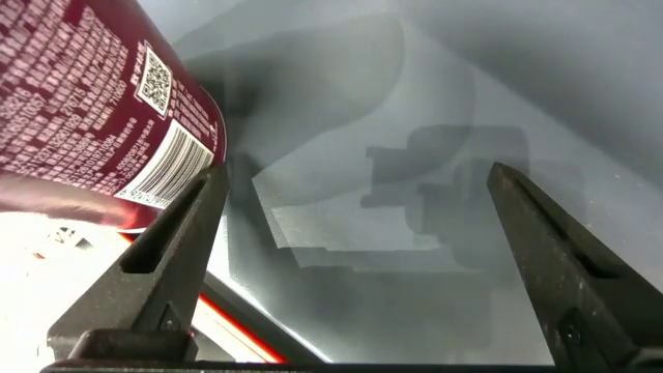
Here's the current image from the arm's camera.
Query: How far is pixel x=381, y=66 from me, looking through this camera? No need to be exact.
Result: 15cm.
Query: Tell me the distance from the viewpoint to the can near x=104, y=104. No need to be exact.
Result: 7cm.
Query: please estimate depth for pixel x=484, y=354
No need to be exact.
Result: 13cm.
Query: farther from camera: pixel x=136, y=192 or pixel x=523, y=102?
Result: Pixel x=523, y=102.
Query: what is distance of pixel x=215, y=95 to the camera
No need to be exact.
Result: 14cm.
Query: Say how far pixel x=523, y=102 is from the can near x=104, y=104. No need to be exact.
Result: 15cm.
Query: How far do you reckon pixel x=484, y=354 is from pixel x=136, y=192? No need to be exact.
Result: 13cm.
Query: How far are pixel x=381, y=66 and pixel x=215, y=95 from each other? No need to be exact.
Result: 7cm.
